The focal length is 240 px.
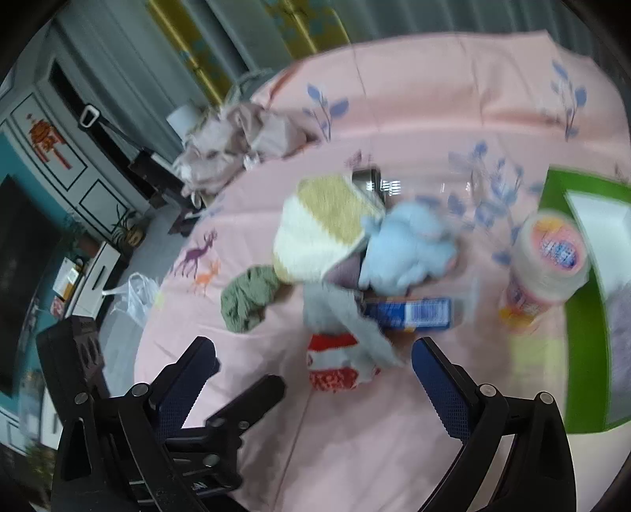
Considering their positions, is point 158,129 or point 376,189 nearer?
point 376,189

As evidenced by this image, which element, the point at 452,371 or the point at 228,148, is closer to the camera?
the point at 452,371

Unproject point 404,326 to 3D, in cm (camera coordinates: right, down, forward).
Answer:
(7.1, 4.4, 17.7)

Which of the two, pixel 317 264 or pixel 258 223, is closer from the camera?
pixel 317 264

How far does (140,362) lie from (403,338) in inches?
17.57

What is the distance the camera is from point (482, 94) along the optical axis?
30.5 cm

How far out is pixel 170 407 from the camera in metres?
0.065

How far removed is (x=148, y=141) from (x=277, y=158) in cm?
132.8

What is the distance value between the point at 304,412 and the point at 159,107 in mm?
1565

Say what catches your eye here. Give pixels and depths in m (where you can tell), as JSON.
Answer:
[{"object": "green box", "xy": [584, 299]}, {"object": "pink-lidded jar", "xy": [548, 256]}, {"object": "blue can", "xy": [410, 313], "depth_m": 0.179}]

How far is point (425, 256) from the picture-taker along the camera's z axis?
0.182 m

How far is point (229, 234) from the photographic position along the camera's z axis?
0.432m

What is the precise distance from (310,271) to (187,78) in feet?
4.194

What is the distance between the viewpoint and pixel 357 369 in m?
0.182

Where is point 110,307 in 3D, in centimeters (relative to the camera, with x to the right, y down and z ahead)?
(-170.7, 32.0, 150.2)

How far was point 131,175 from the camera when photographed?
67.66 inches

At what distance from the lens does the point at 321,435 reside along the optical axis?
192 mm

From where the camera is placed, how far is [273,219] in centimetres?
40.1
